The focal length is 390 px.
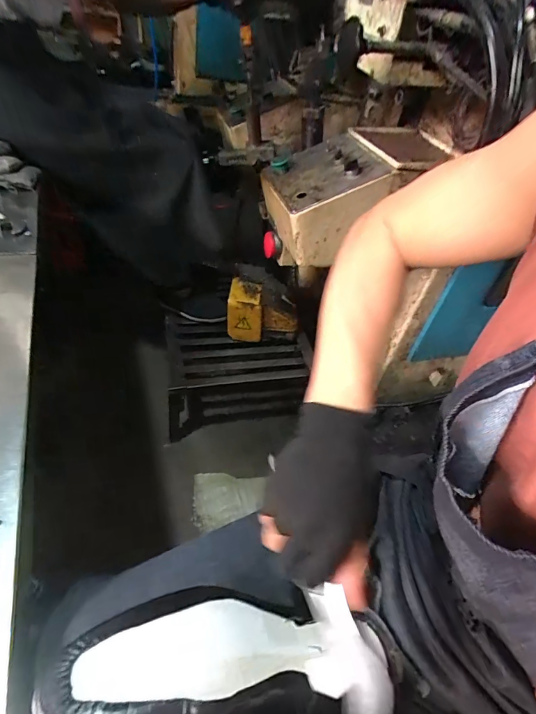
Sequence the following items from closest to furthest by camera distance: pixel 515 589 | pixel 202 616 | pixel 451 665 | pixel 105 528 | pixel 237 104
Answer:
pixel 515 589 < pixel 202 616 < pixel 451 665 < pixel 105 528 < pixel 237 104

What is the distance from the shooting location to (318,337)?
1.197 ft

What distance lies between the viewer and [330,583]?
28.9cm

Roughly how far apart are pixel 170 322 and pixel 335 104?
0.85m

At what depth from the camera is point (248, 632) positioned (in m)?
0.31

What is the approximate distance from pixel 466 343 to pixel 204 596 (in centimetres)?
116.6

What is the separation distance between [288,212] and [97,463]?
895 millimetres

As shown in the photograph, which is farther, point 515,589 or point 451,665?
point 451,665

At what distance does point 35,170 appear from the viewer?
31.45 inches

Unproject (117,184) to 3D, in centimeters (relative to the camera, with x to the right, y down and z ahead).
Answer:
(-39.0, -44.6, 101.5)

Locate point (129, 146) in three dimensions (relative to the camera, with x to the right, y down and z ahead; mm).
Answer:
(-317, -480, 895)

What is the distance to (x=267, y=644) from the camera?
1.011ft

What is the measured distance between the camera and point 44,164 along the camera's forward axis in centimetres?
90.7

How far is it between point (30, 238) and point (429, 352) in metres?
1.09

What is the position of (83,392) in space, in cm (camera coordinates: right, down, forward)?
(-54.6, 10.6, 115.8)

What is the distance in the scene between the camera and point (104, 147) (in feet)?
2.89

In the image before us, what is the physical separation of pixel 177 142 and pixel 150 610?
39.80 inches

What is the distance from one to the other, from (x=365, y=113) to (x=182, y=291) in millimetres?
801

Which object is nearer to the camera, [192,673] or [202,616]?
[192,673]

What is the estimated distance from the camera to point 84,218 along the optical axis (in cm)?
109.2

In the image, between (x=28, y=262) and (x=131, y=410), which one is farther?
(x=131, y=410)

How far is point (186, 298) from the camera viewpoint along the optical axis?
132.0cm

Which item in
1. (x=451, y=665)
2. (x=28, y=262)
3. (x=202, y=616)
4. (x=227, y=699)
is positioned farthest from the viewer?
(x=28, y=262)
